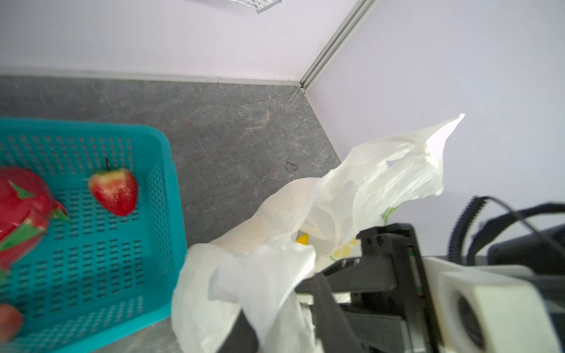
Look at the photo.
<question>If the camera had to face away from the red strawberry at pixel (115, 190), which way would it rotate, left or right?</question>
<answer>right</answer>
<question>To set a cup down right next to the teal basket at pixel (166, 196), which side of the image should it go on, right or left?</question>
<answer>left</answer>
<question>Would the red strawberry at pixel (115, 190) sit on the left once the photo is rotated through 180 degrees?</question>
<answer>no</answer>
